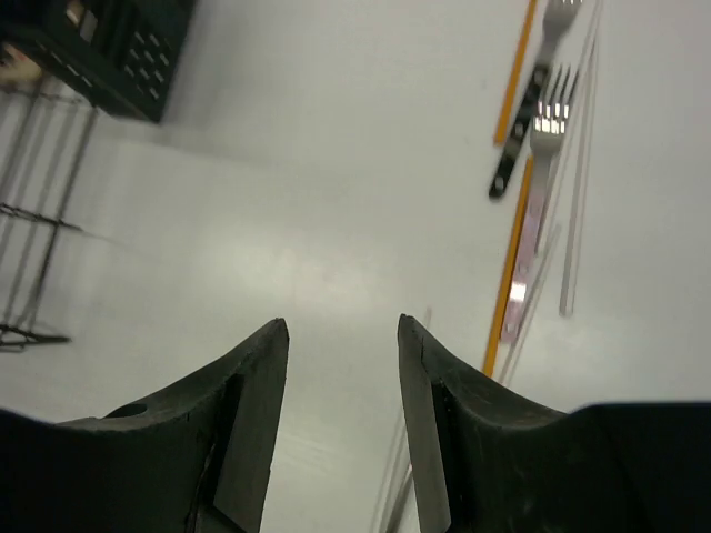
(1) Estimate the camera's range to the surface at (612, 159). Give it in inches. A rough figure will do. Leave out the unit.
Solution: 13
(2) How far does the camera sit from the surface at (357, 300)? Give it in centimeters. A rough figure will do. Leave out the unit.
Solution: 35
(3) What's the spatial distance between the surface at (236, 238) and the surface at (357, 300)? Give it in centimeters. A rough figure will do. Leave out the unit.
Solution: 12
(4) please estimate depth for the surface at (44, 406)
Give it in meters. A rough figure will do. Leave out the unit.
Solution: 0.39
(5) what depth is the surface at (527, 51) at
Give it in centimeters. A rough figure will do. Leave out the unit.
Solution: 36
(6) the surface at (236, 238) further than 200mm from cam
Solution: Yep.
